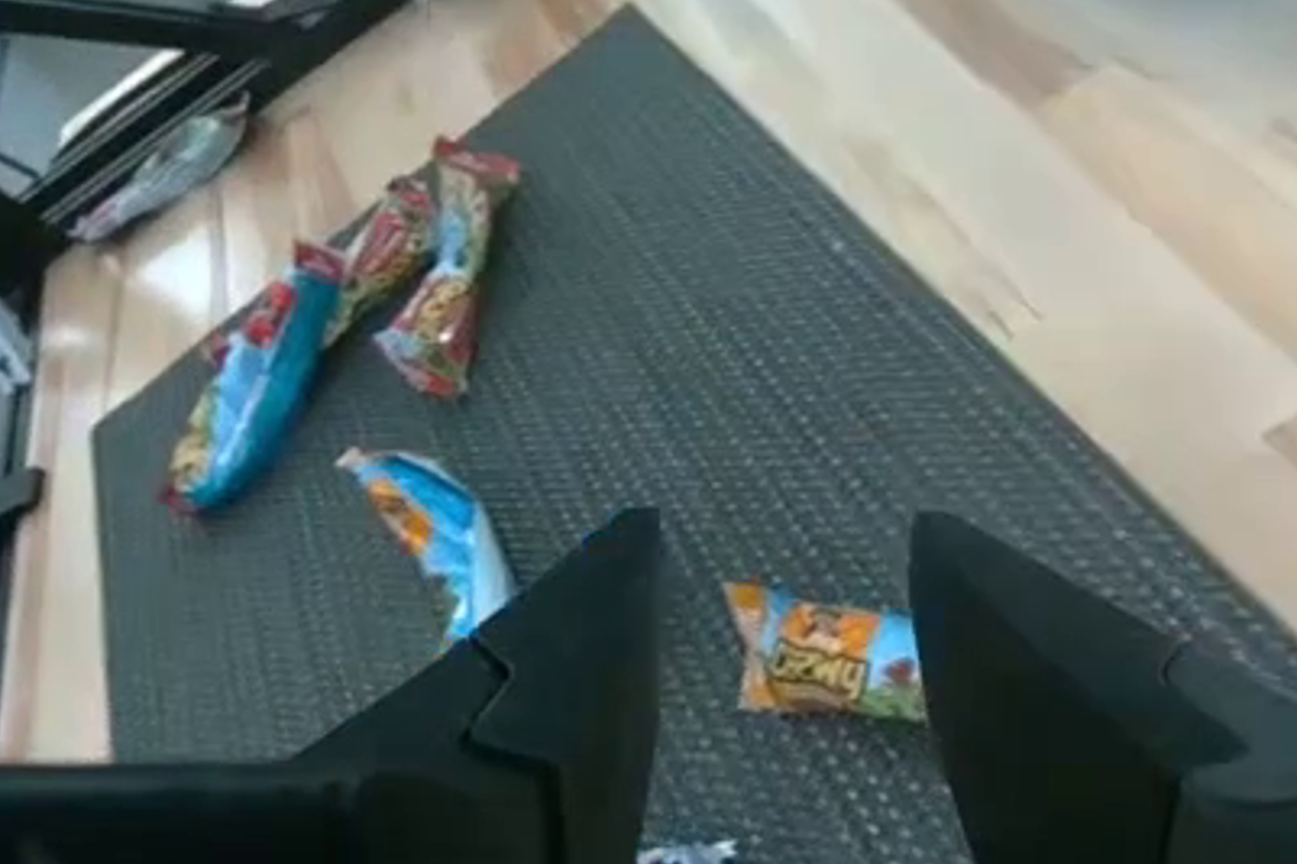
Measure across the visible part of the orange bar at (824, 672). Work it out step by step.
Real size ≈ 2.7 cm
Endpoints: (822, 709), (829, 606)
Size in the image = sqrt((829 - 822)^2 + (709 - 606)^2) = 103 px
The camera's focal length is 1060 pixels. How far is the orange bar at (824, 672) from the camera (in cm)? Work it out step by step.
Depth = focal length * real size / size in the image = 1060 * 2.7 / 103 = 27.8 cm
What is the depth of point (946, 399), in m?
0.334
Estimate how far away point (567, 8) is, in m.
0.564
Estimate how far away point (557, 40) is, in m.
0.549
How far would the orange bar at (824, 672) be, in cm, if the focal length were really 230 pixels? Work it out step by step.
Depth = focal length * real size / size in the image = 230 * 2.7 / 103 = 6.0 cm
